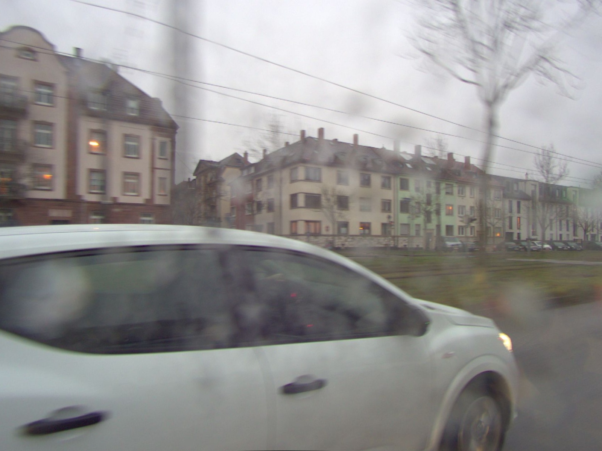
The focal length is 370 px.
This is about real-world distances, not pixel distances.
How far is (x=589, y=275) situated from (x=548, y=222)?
76330mm

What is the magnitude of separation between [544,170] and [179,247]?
124 feet

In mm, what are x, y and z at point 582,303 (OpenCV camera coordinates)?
(5815, 1558, 7874)

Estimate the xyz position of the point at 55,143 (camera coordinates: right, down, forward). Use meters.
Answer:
(-20.77, -6.65, 30.65)

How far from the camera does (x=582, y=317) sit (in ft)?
22.3

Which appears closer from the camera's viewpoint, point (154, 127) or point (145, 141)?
point (154, 127)

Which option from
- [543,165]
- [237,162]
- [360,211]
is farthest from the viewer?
[237,162]

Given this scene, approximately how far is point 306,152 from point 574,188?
68.3 m

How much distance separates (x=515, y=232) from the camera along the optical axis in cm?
7040

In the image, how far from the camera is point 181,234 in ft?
5.40

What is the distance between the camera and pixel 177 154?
4.74m

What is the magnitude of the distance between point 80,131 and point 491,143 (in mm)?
33626

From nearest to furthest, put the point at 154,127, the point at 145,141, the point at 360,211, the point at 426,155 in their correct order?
the point at 154,127
the point at 426,155
the point at 145,141
the point at 360,211

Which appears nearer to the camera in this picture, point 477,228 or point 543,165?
point 477,228

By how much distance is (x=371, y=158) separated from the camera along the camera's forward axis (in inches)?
2067

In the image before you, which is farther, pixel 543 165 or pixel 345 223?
pixel 345 223

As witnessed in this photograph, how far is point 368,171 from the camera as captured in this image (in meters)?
50.0

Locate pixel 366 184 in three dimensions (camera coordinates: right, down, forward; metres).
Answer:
(8.65, -5.22, 49.83)

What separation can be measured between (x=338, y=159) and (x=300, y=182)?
6876mm

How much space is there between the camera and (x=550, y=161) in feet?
107

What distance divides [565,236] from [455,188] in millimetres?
37225

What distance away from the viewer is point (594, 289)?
9.26 m

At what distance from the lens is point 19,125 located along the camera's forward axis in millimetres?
29284
